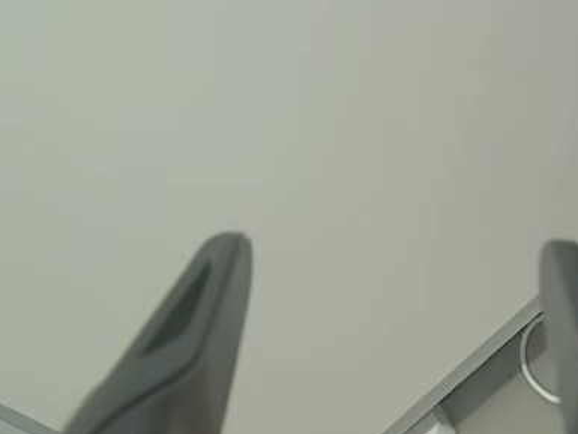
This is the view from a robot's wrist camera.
Question: Which of the surface at x=134, y=262 and the surface at x=192, y=21 is at the greater distance from the camera?
Answer: surface at x=134, y=262

Question: the depth at the surface at x=535, y=66? [centimetres] Digits only.
Answer: 66.5

Question: How far is the surface at x=182, y=93 from where the picture was taken? [centimetres] Digits only.
Answer: 71.0

Question: distance camera the surface at x=269, y=257
[centimetres] Digits only.
Answer: 79.2

Question: Compute the depth of the surface at x=376, y=349 in camera coordinates. [centimetres] Digits only.
Answer: 85.1

Question: What's the length of the vector from the surface at x=134, y=262 to the surface at x=182, y=93? [centimetres] Digits only.
Answer: 20.3

Question: Does the gap between the lens and the surface at x=167, y=346 exceed 20 cm?
Answer: no

Question: If you stretched a string from the surface at x=535, y=66 straight to the surface at x=376, y=349, how long would it be? [centimetres] Digits only.
Answer: 37.3

